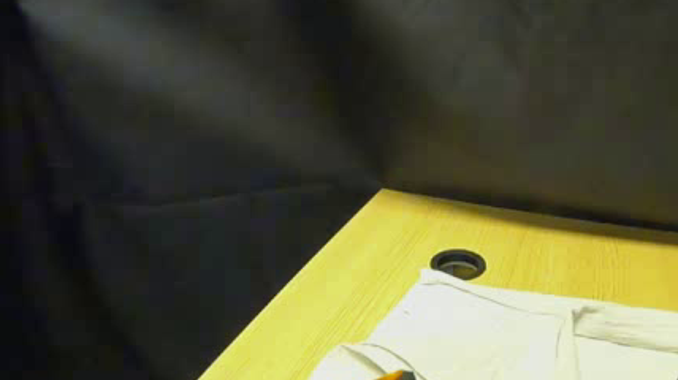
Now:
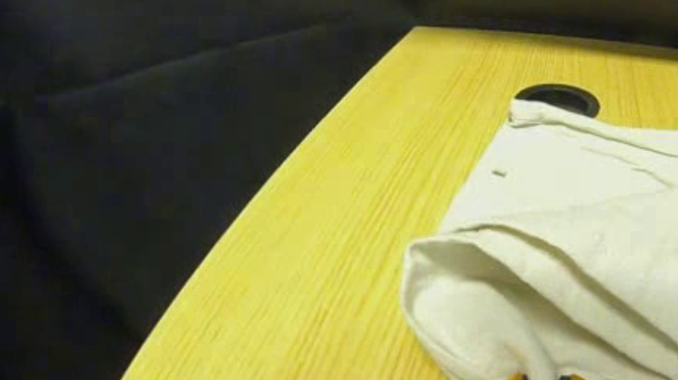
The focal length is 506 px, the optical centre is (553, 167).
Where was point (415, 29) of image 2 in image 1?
[381, 192]
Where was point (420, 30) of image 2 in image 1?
[384, 193]
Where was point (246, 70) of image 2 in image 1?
[260, 207]
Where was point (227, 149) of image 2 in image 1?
[243, 257]
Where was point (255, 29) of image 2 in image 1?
[267, 180]
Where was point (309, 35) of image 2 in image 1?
[303, 189]
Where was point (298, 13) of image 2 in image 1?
[296, 173]
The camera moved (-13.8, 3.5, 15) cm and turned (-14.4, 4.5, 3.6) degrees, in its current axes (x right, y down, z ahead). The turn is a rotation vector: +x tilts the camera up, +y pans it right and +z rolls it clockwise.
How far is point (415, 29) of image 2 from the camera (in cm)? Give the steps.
Match in image 1: (381, 192)
Lens distortion: too large to triangulate
Estimated depth ≈ 40.3 cm
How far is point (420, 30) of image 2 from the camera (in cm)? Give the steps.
Match in image 1: (384, 193)
Lens distortion: too large to triangulate
Estimated depth ≈ 40.6 cm
